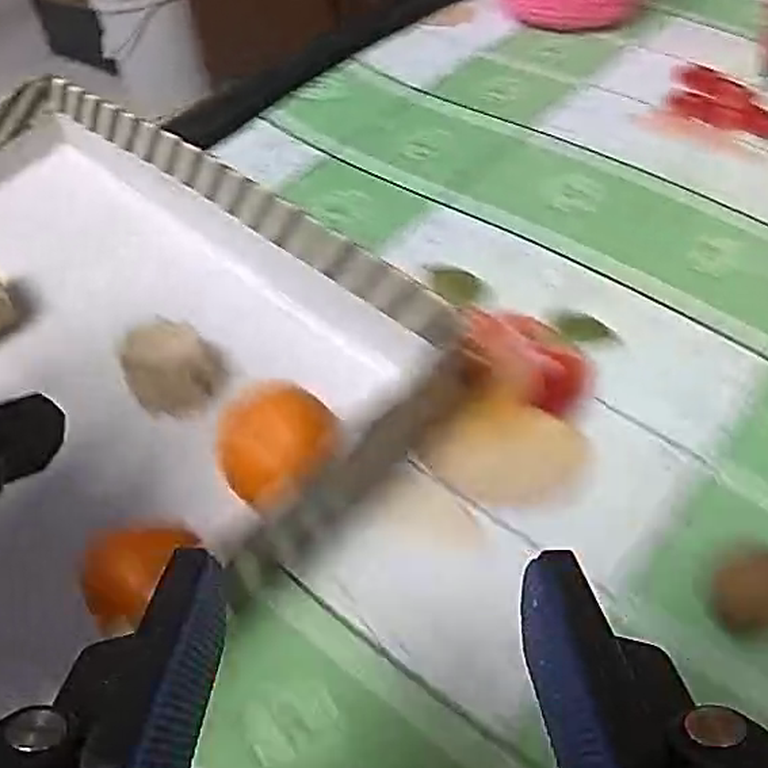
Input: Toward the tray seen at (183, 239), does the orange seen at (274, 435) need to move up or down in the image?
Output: Up
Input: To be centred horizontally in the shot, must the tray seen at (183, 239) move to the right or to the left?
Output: Right
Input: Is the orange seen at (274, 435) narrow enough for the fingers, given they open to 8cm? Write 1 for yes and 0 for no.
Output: 1
